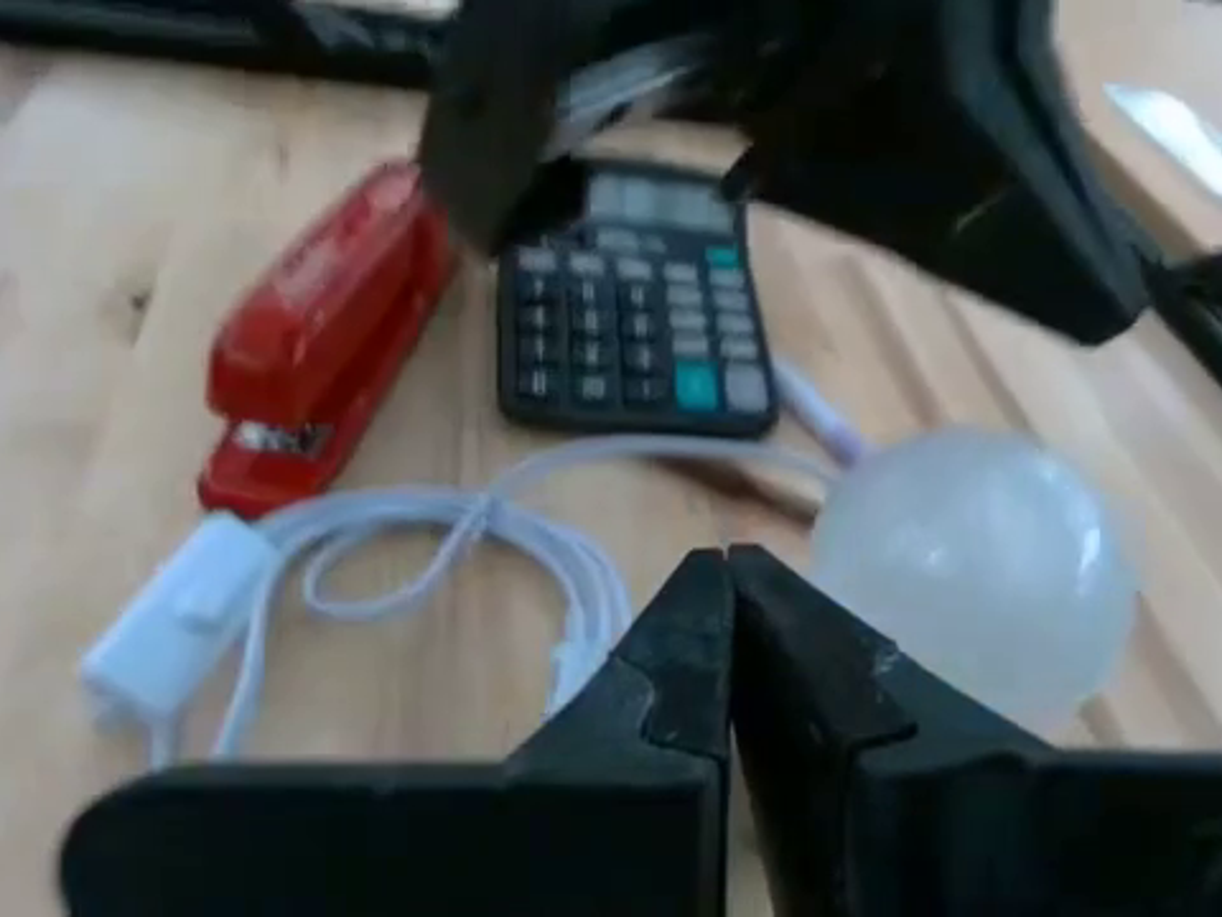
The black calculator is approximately 116 mm in width.
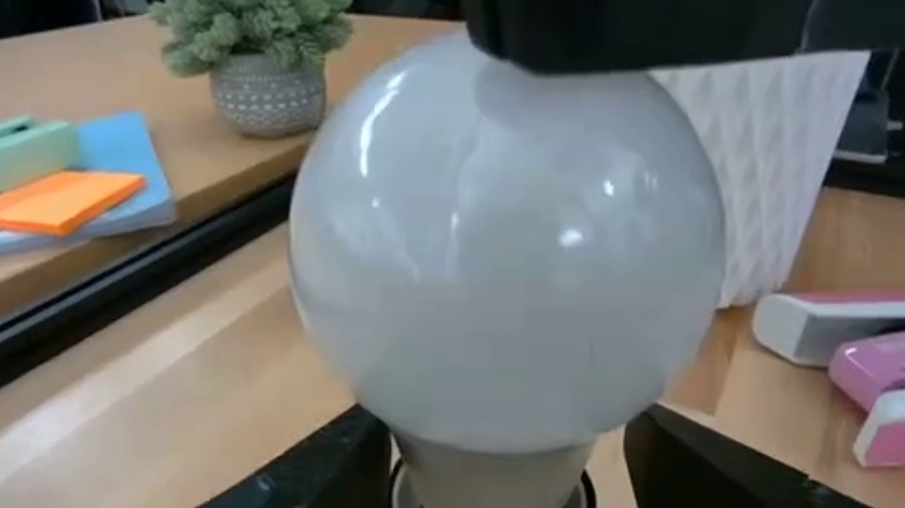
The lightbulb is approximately 53 mm in width.
